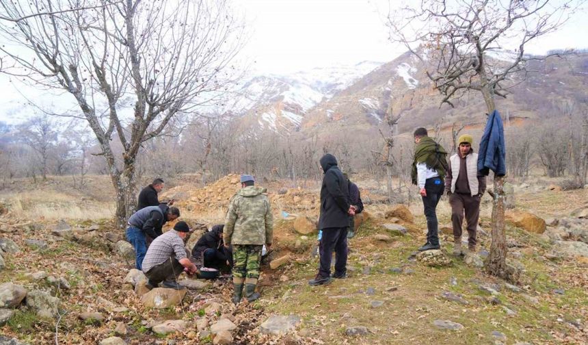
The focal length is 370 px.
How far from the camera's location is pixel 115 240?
9.34m

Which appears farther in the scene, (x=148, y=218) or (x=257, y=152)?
(x=257, y=152)

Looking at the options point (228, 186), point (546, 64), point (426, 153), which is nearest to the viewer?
point (426, 153)

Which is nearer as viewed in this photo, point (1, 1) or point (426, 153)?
point (426, 153)

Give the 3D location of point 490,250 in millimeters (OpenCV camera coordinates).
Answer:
(3029, 1206, 5703)

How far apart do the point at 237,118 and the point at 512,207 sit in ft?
91.1

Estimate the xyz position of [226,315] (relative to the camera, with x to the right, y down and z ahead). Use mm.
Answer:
(-890, 1893, 4891)

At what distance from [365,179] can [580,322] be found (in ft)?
148

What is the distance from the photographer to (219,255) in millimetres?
7289

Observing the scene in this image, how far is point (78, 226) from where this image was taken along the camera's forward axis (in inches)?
398

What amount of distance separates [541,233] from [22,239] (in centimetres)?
1192

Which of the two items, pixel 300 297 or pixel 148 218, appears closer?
pixel 300 297

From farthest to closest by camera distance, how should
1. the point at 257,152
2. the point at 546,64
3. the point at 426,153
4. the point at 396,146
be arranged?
the point at 396,146, the point at 257,152, the point at 546,64, the point at 426,153

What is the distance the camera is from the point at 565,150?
39281mm

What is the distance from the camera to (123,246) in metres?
8.62

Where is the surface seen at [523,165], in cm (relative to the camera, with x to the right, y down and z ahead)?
(2564, -73, 4138)

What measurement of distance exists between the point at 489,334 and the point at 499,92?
4.33 m

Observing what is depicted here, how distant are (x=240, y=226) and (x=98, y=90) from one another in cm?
657

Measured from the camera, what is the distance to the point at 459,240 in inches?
247

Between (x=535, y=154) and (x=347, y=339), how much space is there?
66.0 m

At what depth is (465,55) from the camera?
645 cm

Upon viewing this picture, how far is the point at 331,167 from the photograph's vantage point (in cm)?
555

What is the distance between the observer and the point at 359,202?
6.29m
